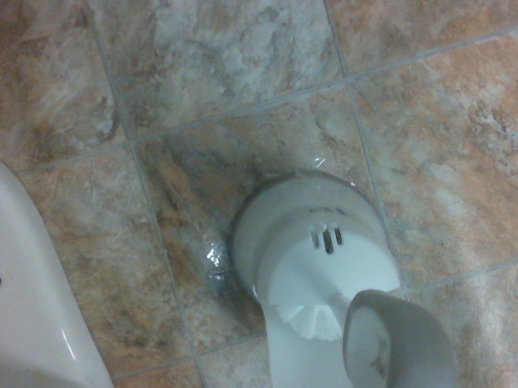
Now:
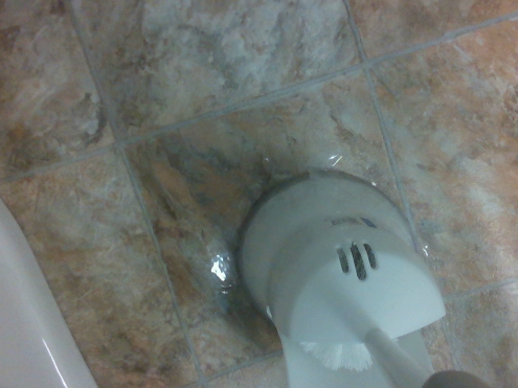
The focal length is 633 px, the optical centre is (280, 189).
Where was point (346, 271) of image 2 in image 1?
[317, 246]
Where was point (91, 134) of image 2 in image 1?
[106, 133]
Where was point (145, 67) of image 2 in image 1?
[155, 75]
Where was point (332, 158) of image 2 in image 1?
[316, 160]
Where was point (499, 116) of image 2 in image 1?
[463, 128]
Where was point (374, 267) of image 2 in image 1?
[340, 243]
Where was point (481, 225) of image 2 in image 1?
[447, 223]
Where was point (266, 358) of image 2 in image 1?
[252, 337]
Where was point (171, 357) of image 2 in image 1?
[167, 333]
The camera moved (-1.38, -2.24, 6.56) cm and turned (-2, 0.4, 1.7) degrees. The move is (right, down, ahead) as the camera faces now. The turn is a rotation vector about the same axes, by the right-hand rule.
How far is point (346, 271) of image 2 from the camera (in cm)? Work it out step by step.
Match in image 1: (317, 246)
Lens distortion: small
With the camera's turn undone = (317, 246) rotated by (2, -0.4, -1.7) degrees = (314, 223)
Shift in y = 223 − 271 = -48 px
Pixels from centre = 223 − 189 = 34 px
Depth = (focal length × move down − pixels from centre × move ahead) / shift = (633 × (-2.24) − 34 × 6.56) / (-48) = (-1417.92 − 223.04) / (-48) = -1640.96 / (-48) = 34.2 cm
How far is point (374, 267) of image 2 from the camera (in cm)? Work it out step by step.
Match in image 1: (340, 243)
Lens distortion: small
With the camera's turn undone = (340, 243) rotated by (2, -0.4, -1.7) degrees = (337, 219)
Shift in y = 219 − 267 = -48 px
Pixels from centre = 219 − 189 = 30 px
Depth = (focal length × move down − pixels from centre × move ahead) / shift = (633 × (-2.24) − 30 × 6.56) / (-48) = (-1417.92 − 196.8) / (-48) = -1614.72 / (-48) = 33.6 cm
